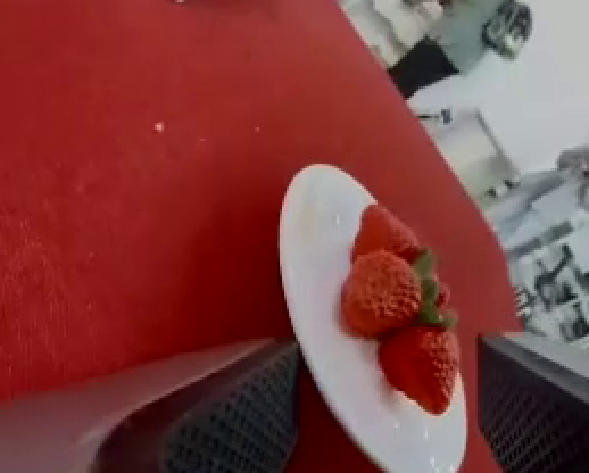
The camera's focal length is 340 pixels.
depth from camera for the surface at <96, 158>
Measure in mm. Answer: approximately 108mm
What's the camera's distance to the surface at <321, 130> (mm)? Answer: approximately 230mm
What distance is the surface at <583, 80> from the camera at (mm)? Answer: approximately 2000mm
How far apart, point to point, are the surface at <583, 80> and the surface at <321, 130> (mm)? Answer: approximately 3166mm
